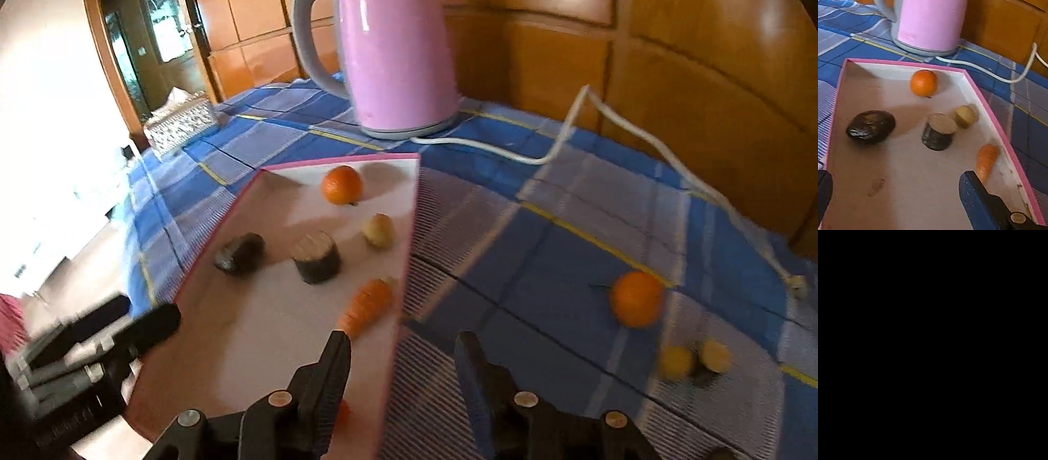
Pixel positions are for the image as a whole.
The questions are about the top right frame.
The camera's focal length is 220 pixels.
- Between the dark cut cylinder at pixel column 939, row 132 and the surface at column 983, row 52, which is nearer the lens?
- the dark cut cylinder at pixel column 939, row 132
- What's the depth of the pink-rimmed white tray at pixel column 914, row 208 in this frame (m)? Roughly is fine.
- 0.18 m
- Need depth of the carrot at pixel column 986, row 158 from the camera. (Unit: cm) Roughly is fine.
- 23 cm
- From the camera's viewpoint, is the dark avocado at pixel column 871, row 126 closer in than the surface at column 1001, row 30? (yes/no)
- yes
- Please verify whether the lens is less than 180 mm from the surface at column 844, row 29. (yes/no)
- no
